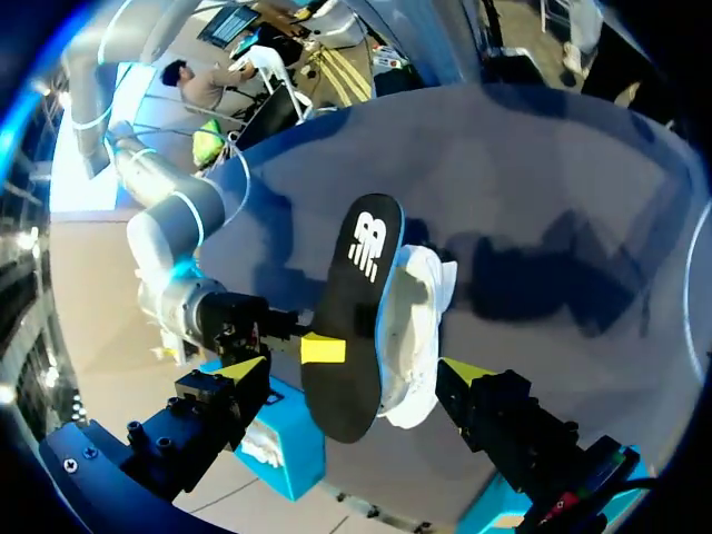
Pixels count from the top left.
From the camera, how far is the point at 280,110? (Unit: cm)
81.5 centimeters.
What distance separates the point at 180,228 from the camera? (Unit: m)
0.264 meters.
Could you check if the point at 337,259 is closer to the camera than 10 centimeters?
No.
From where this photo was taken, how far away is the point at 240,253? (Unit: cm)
60.6 centimeters.
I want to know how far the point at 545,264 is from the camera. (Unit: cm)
24.9 centimeters.
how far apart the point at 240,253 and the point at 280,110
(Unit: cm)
68.5 centimeters.
